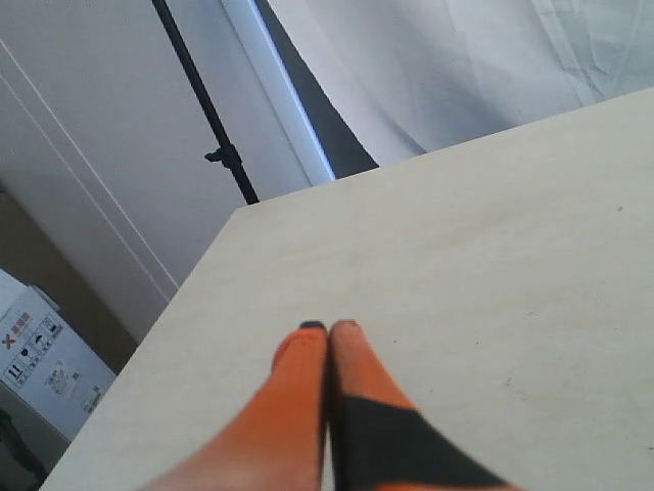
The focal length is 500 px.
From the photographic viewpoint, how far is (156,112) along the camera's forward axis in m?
1.045

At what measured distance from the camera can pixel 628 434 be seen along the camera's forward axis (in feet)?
0.885

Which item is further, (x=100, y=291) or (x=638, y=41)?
(x=100, y=291)

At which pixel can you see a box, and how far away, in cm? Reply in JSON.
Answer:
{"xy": [46, 362], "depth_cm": 116.8}

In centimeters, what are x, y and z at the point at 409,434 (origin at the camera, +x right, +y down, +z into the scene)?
(1.2, 3.0, 7.2)

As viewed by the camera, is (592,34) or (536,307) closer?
(536,307)

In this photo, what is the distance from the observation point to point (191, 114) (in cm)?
103.5

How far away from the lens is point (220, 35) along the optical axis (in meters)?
0.995

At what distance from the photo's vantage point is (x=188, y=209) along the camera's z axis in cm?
116.1

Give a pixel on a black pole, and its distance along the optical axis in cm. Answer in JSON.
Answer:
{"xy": [205, 102], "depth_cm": 78.4}

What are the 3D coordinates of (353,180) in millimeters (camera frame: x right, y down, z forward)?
(39, -60, 724)

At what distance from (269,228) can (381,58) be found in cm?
33.4

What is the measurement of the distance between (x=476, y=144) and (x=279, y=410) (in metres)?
0.624

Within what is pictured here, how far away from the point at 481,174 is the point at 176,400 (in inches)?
15.75

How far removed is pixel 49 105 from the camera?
1.079 m

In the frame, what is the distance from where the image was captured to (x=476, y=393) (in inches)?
12.99

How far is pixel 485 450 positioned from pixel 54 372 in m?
1.164

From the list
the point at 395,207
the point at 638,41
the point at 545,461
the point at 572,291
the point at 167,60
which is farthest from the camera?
the point at 167,60

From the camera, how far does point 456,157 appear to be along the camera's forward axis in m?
0.648
